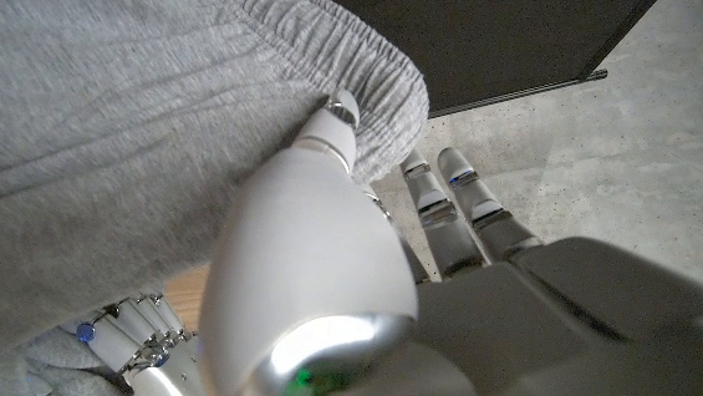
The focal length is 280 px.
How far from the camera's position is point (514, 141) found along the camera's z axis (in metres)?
0.871

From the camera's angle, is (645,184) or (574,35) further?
(645,184)

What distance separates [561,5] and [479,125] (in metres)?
0.355

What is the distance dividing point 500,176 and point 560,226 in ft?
0.641

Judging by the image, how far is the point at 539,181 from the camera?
0.832m

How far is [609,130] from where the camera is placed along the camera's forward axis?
0.832 m

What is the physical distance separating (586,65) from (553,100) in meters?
0.151

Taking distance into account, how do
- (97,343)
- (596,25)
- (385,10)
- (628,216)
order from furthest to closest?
1. (628,216)
2. (596,25)
3. (385,10)
4. (97,343)

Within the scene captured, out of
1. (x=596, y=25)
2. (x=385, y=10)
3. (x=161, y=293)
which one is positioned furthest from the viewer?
(x=596, y=25)

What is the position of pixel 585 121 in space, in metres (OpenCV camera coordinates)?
(0.666, -0.197, 0.850)

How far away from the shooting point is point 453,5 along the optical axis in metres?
0.536

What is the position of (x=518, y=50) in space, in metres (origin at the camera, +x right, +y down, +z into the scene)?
(0.366, -0.296, 0.658)

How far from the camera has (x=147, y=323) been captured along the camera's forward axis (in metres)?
0.220

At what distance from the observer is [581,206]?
79.4 centimetres

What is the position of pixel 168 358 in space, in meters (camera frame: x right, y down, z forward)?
(-0.150, 0.120, 0.209)

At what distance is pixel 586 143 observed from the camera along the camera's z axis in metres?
0.833

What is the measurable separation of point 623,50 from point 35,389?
4.353 ft

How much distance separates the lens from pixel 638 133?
2.674 feet

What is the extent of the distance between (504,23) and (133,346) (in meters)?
0.739

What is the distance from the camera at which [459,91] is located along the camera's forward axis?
76.0 centimetres

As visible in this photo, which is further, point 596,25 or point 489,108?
point 489,108

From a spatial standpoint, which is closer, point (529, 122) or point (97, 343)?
point (97, 343)

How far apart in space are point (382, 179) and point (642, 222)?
2.220ft
